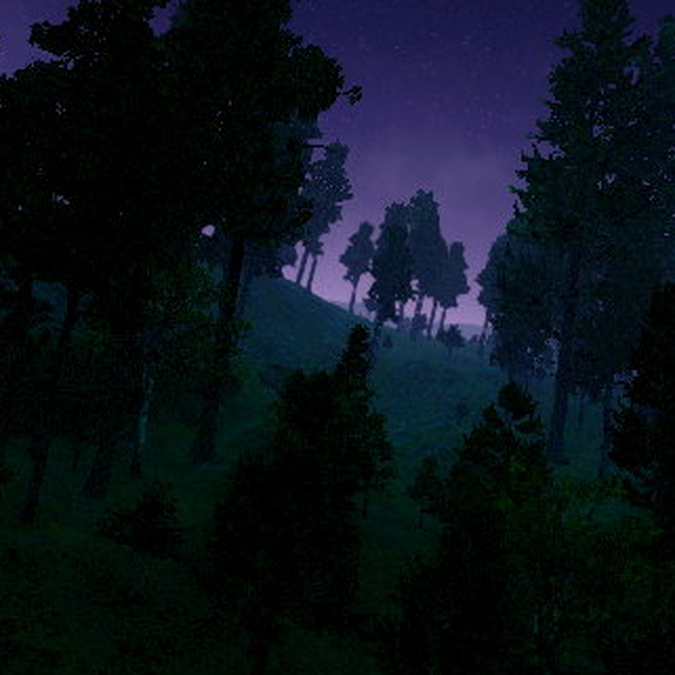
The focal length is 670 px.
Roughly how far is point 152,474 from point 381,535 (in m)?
17.8

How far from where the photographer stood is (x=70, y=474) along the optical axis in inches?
1920

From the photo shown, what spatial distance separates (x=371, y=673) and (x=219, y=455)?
3109cm

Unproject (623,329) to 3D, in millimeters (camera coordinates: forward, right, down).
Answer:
(81970, 33169, -1479)

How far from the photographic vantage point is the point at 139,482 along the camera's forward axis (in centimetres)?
4997

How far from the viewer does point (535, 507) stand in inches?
1063

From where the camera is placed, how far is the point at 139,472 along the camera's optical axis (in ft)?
169

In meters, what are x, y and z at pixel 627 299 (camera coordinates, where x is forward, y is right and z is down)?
(81.62, 33.79, -4.87)

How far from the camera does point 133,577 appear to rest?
31.8 m

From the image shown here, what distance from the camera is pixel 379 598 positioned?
1689 inches

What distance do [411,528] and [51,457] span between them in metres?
31.1

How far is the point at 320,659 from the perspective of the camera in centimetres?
3280

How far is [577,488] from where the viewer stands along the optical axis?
27727 millimetres

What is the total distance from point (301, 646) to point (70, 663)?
11.6 meters

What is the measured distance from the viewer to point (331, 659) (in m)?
33.1

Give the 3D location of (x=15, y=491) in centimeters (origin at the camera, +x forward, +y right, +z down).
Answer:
(4127, -1922, 893)

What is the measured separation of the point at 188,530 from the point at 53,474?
39.6ft
